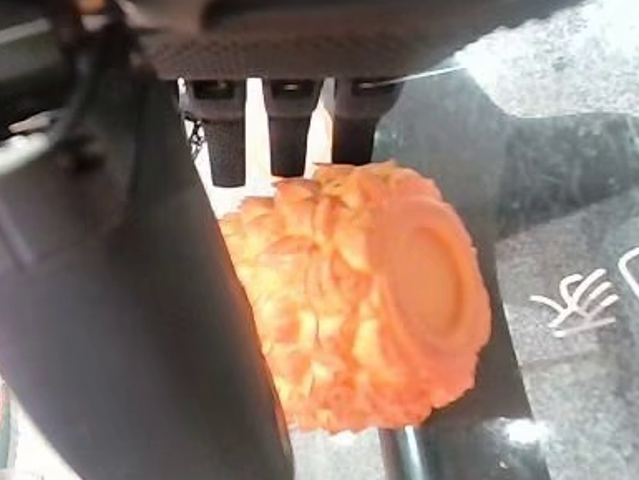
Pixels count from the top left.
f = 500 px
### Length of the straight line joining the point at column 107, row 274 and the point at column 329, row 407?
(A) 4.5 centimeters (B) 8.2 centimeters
B

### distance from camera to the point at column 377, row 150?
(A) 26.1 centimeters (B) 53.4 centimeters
A

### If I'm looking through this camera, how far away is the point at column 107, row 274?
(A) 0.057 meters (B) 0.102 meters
A

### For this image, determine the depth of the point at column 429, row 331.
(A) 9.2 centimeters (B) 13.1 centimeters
B

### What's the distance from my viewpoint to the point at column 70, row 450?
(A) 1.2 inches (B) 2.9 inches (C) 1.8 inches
B

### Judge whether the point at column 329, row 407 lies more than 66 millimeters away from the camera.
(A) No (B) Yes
B

